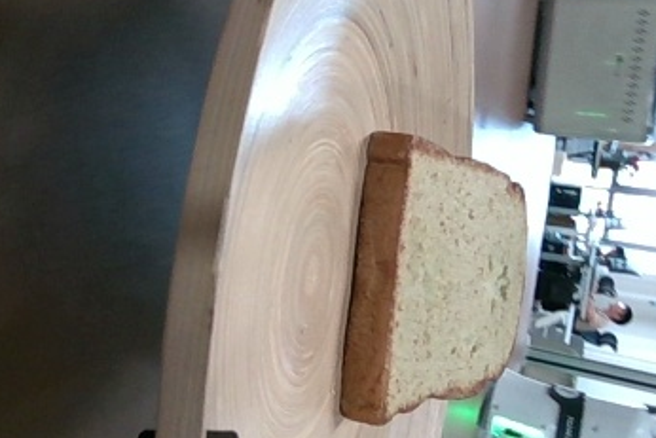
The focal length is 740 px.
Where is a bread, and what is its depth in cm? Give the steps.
Position in the image: (438, 277)
Edges: (424, 401), (452, 156)
Size in the image = sqrt((452 - 424)^2 + (401 - 156)^2) = 247 px
True size: about 9.9 cm
Distance from the camera = focal length * true size / size in the image = 740 * 9.9 / 247 = 29.7 cm
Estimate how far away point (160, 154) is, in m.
0.246
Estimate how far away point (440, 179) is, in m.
0.287
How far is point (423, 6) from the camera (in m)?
0.279
